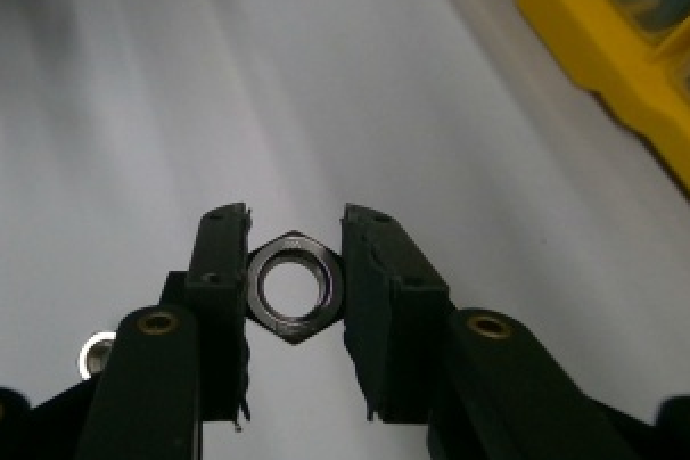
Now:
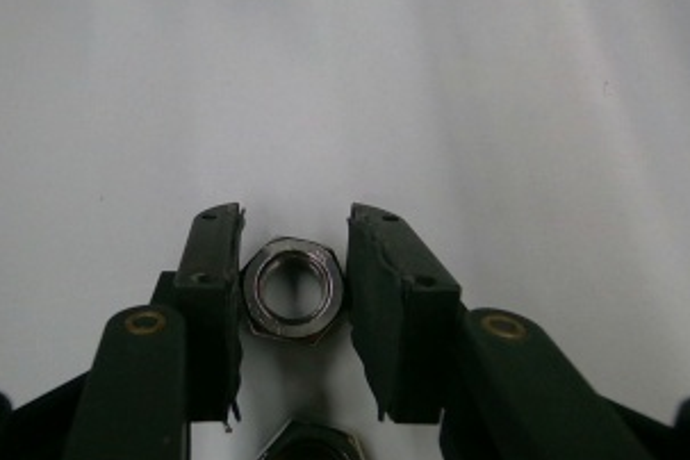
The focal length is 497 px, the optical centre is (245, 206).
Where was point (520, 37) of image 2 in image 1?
[236, 153]
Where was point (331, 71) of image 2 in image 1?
[128, 204]
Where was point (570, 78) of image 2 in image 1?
[267, 173]
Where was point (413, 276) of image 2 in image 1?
on the gripper
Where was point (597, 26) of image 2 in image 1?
[280, 134]
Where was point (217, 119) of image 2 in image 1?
[64, 253]
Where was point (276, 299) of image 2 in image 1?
moved
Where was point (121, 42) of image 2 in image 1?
out of view
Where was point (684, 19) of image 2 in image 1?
[327, 119]
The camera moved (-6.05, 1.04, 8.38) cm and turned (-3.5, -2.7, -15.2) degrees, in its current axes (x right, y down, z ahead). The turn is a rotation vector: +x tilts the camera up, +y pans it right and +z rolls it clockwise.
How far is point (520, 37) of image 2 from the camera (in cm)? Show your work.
Match in image 1: (236, 153)
Lens distortion: small
Corrected for the turn = (236, 153) rotated by (3.5, 2.7, 15.2) degrees = (278, 125)
Parallax in x = 278 - 520 = -242 px
Pixels from centre = 278 - 245 = 33 px
Depth = (focal length * move right - pixels from centre * move ahead) / parallax = (497 * (-6.05) - 33 * 8.38) / (-242) = (-3006.85 - 276.54) / (-242) = -3283.39 / (-242) = 13.6 cm
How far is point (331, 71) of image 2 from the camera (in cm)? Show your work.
Match in image 1: (128, 204)
Lens distortion: small
Corrected for the turn = (128, 204) rotated by (3.5, 2.7, 15.2) degrees = (160, 147)
Parallax in x = 160 - 331 = -171 px
Pixels from centre = 160 - 245 = -85 px
Depth = (focal length * move right - pixels from centre * move ahead) / parallax = (497 * (-6.05) - (-85) * 8.38) / (-171) = (-3006.85 - (-712.3)) / (-171) = -2294.55 / (-171) = 13.4 cm
